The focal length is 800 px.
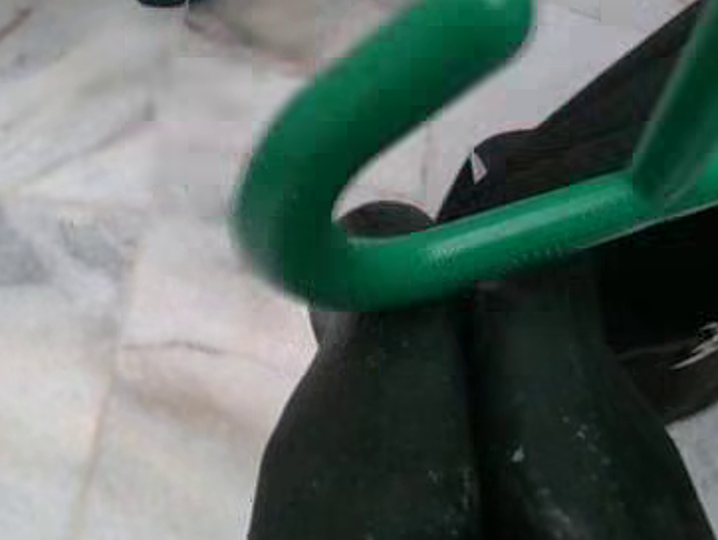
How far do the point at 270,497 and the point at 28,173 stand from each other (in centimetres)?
84.8

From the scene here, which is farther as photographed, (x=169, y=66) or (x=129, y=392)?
(x=169, y=66)

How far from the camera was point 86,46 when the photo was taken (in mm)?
907

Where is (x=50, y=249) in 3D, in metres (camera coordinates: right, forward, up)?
(-0.306, 0.796, 0.020)

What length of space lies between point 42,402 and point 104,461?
0.08 m

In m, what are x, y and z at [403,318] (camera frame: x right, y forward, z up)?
(0.004, 0.069, -0.004)

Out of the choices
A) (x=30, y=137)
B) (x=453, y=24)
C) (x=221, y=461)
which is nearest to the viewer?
(x=453, y=24)

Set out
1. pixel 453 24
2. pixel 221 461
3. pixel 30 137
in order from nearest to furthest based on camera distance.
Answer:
pixel 453 24, pixel 221 461, pixel 30 137

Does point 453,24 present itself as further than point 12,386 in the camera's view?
No

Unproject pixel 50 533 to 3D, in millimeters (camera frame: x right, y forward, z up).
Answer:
(-256, 679, -219)

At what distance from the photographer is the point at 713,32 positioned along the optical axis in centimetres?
6.9

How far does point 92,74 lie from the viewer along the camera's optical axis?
0.89 m

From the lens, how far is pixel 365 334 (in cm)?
6.9

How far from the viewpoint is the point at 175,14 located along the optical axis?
93.0 cm

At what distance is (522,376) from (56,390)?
738 millimetres

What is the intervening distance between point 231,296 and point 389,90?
2.400ft

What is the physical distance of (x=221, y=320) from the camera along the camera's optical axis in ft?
2.52

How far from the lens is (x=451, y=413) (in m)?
0.06

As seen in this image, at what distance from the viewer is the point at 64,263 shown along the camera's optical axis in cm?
79.1

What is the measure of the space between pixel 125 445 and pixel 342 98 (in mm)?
704

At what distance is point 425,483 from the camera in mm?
59

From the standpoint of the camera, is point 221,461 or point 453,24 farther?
point 221,461

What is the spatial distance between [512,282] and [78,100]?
88.6cm
